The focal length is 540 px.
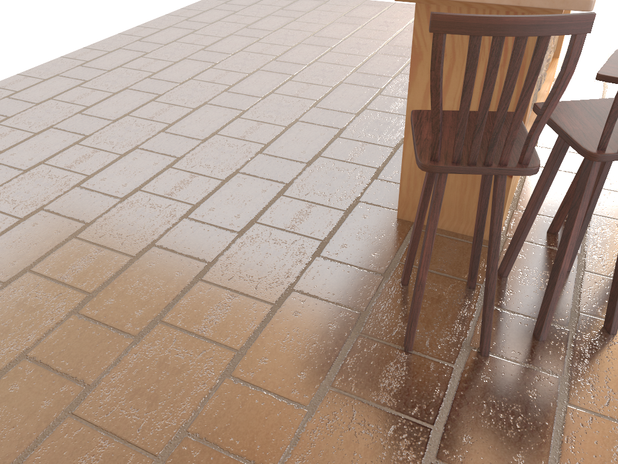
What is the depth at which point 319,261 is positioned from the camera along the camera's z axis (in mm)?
2652

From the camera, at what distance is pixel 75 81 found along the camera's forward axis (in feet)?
15.6

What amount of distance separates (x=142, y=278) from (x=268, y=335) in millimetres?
739

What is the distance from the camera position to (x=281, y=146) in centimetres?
364

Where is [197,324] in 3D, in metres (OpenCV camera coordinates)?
(-0.49, 0.40, 2.33)

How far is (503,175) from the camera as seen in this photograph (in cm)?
177

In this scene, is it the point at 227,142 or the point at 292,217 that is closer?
the point at 292,217

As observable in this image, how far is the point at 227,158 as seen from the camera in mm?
3525

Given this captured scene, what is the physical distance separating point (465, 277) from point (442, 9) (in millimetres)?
1193

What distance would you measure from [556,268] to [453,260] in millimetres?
618

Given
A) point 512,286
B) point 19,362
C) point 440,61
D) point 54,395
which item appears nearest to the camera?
point 440,61

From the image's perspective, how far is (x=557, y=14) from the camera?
134 centimetres

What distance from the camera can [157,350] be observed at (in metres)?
2.22

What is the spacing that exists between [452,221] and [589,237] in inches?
27.5

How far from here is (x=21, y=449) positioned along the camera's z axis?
1871 mm

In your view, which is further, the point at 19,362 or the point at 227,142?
the point at 227,142

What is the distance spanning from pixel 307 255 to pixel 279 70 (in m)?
2.65

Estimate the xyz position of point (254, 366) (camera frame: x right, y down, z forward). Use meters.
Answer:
(-0.22, 0.54, 2.14)

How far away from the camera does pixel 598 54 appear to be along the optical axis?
493 centimetres

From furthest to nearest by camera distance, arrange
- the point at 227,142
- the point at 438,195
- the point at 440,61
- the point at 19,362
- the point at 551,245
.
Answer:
the point at 227,142 > the point at 551,245 > the point at 19,362 > the point at 438,195 > the point at 440,61

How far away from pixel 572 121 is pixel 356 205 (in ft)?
4.41

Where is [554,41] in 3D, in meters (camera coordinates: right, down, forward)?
(1.74, -1.35, 3.79)

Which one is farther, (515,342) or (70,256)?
(70,256)
